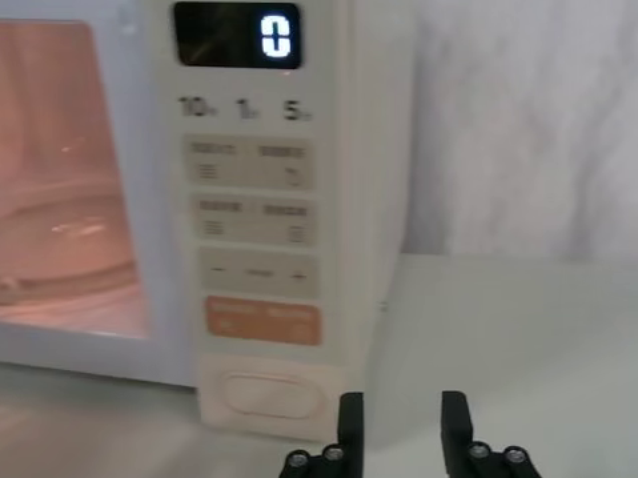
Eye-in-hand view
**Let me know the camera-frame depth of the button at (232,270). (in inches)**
I'd say 9.7in.

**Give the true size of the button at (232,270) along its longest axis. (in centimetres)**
Approximately 5.7cm.

